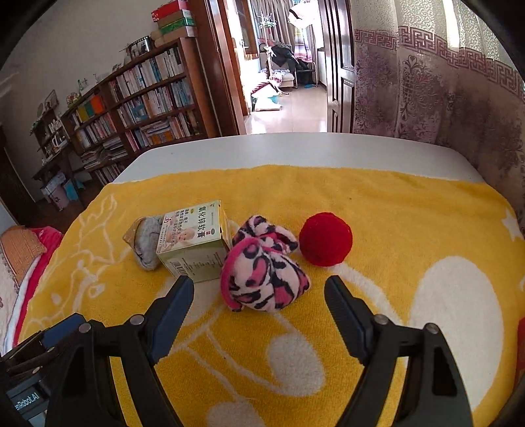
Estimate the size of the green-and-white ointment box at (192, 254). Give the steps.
True size ≈ 6.0 cm
Edges: (187, 208), (195, 282)
Apparent size = √((195 - 187)² + (282 - 208)²) = 74 px
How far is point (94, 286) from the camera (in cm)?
16.5
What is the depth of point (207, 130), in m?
1.29
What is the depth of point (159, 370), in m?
0.11
